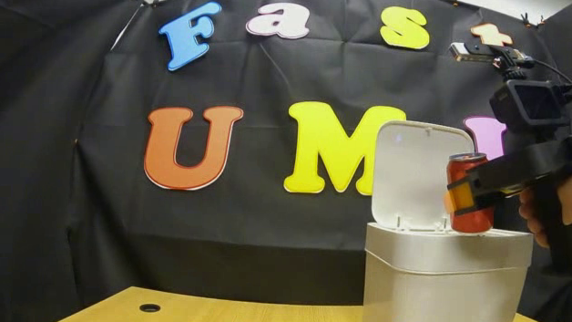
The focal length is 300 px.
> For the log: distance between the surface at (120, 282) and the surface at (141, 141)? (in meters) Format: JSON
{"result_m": 0.473}
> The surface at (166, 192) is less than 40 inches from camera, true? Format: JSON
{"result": true}
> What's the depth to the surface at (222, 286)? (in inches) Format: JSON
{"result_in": 26.8}
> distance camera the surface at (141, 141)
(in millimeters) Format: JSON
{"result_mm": 812}
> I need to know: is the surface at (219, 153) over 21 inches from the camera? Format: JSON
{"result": true}
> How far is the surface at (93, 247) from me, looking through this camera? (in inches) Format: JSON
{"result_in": 28.3}
